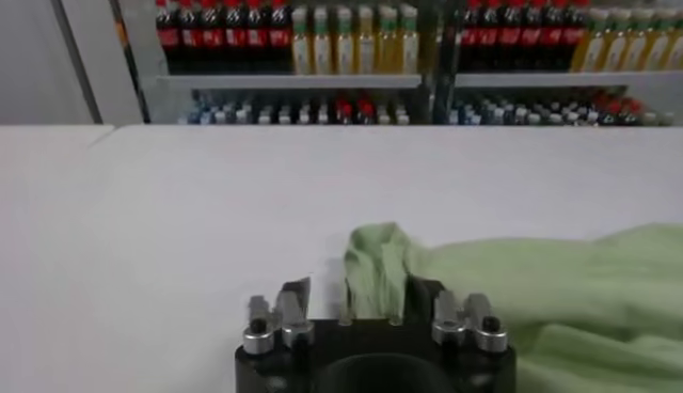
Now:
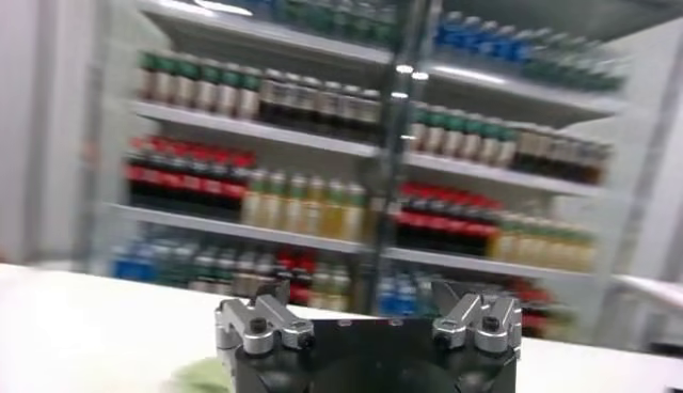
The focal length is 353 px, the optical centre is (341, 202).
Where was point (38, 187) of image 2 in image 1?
[85, 78]
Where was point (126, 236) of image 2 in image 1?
[182, 107]
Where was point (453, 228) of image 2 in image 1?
[529, 39]
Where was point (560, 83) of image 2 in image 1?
out of view
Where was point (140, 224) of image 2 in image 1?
[192, 93]
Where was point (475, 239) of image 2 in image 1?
[556, 49]
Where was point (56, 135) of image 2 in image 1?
[76, 16]
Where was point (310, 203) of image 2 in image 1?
[360, 37]
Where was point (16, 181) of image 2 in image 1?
[63, 76]
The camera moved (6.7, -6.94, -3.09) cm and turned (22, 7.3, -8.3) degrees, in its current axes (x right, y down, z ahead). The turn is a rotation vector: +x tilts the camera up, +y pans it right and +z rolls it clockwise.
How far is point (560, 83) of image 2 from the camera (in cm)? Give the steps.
Same point in image 1: out of view, so can't triangulate
Depth by eye ≈ 141.8 cm
